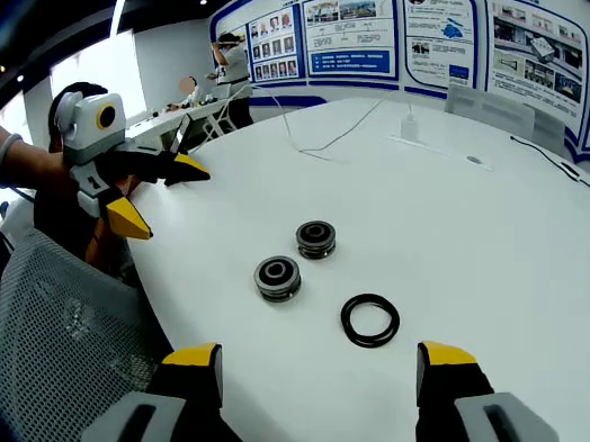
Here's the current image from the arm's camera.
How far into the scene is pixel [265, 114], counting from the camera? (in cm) 339.8 cm
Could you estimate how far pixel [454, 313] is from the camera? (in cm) 16.1 cm
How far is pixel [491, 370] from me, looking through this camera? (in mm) 109 mm
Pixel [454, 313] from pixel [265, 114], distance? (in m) 3.719 m
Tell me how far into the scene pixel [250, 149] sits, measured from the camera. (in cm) 56.3 cm
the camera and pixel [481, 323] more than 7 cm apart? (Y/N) Y
